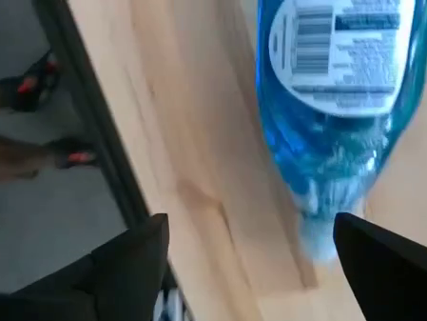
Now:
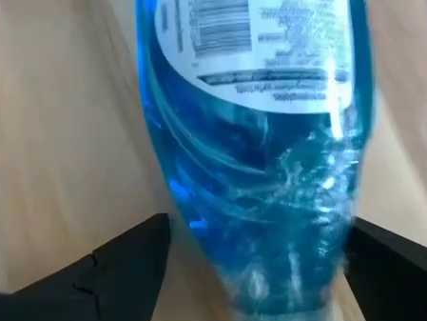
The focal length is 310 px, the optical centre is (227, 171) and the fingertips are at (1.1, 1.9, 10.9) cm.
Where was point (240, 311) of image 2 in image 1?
[300, 214]
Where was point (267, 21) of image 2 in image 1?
[341, 54]
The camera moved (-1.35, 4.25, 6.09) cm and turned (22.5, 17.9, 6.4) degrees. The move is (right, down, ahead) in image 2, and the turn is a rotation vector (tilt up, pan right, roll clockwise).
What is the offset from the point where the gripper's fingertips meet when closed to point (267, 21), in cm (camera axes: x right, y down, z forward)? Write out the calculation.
Same point in image 1: (341, 54)
Lens distortion: small
Without the rotation = (341, 54) rotated by (-22.5, -17.9, -6.4) degrees = (229, 179)
Shift in y = 179 − 21 = 158 px
Pixels from centre = 179 − 171 = 8 px
Depth = (focal length × move down − pixels from centre × move ahead) / shift = (310 × 4.25 − 8 × 6.09) / 158 = (1317.5 − 48.72) / 158 = 1268.78 / 158 = 8.0 cm
Right of the camera = (x − centre x) × depth / focal length = (267 − 227) × 8.0 / 310 = 1.0 cm
Down from the camera = (y − centre y) × depth / focal length = (21 − 171) × 8.0 / 310 = -3.9 cm
From the fingertips = (right, down, depth) − fingertips = (1.0, -3.9, 8.0) − (1.1, 1.9, 10.9) = (-0.1, -5.8, -2.9) cm
Would the fingertips close on that exact spot? no
